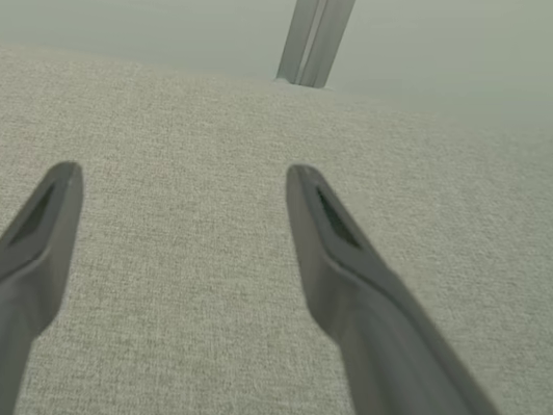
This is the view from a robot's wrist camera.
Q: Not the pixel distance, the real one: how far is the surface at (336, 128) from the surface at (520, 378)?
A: approximately 20.8 cm
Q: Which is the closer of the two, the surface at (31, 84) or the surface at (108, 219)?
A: the surface at (108, 219)
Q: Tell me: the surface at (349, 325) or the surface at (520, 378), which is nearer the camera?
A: the surface at (349, 325)
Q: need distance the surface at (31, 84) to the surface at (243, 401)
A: approximately 27.2 cm
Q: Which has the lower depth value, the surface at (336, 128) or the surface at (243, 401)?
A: the surface at (243, 401)
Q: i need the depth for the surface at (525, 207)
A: approximately 37.2 cm
